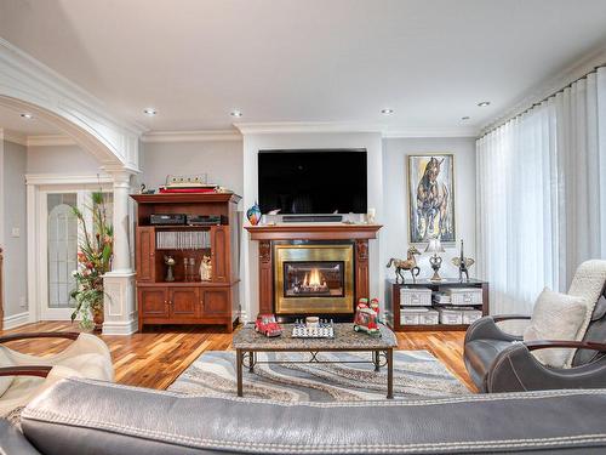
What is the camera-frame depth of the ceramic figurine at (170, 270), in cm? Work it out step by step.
Edge pixels: (169, 255), (171, 281)
Real size parallel to the image plane ~ 34.6 cm
Size in the image = sqrt((171 - 169)**2 + (281 - 255)**2) = 26 px
Focal length ~ 360 px
Depth = focal length * real size / size in the image = 360 * 34.6 / 26 = 479.1 cm
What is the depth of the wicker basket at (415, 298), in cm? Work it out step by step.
Edge pixels: (399, 297), (431, 297)
Real size parallel to the image plane ~ 39.8 cm
Size in the image = 431 - 399 = 32 px
Depth = focal length * real size / size in the image = 360 * 39.8 / 32 = 447.7 cm
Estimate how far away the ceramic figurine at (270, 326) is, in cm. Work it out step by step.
Edge pixels: (255, 327), (282, 327)
Real size parallel to the image plane ~ 21.2 cm
Size in the image = 282 - 255 = 27 px
Depth = focal length * real size / size in the image = 360 * 21.2 / 27 = 282.7 cm
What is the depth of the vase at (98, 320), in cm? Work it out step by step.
Edge pixels: (97, 308), (98, 332)
Real size parallel to the image plane ~ 31.3 cm
Size in the image = sqrt((98 - 97)**2 + (332 - 308)**2) = 24 px
Depth = focal length * real size / size in the image = 360 * 31.3 / 24 = 469.5 cm
